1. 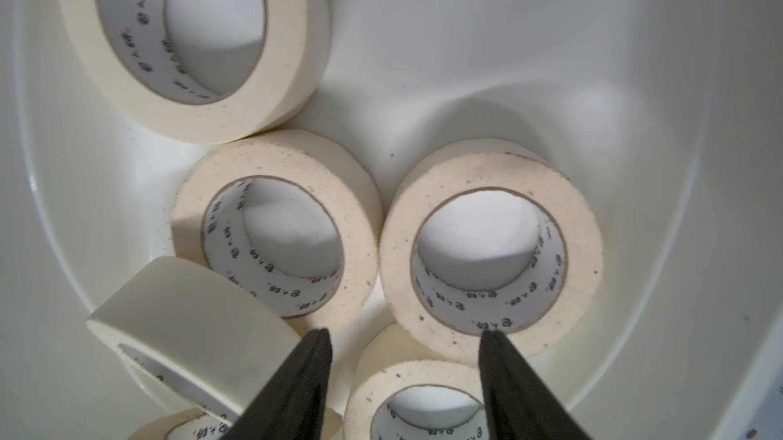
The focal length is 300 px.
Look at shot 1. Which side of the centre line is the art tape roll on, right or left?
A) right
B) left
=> A)
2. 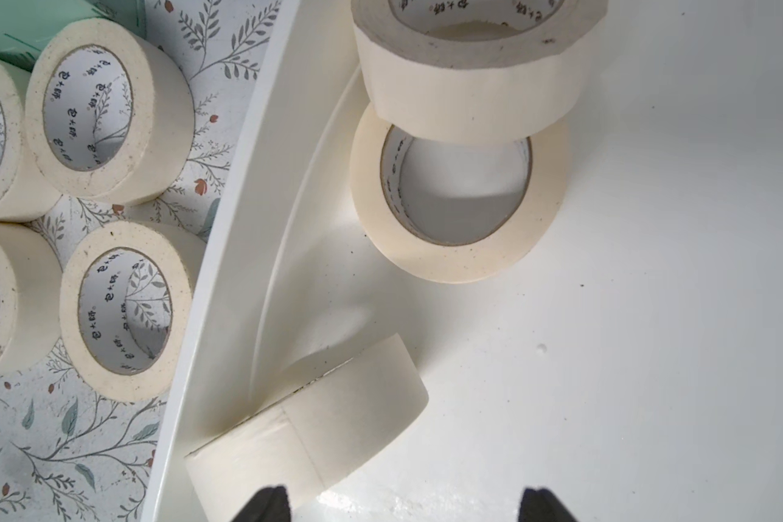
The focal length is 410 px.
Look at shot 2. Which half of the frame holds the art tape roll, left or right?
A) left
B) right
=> A)
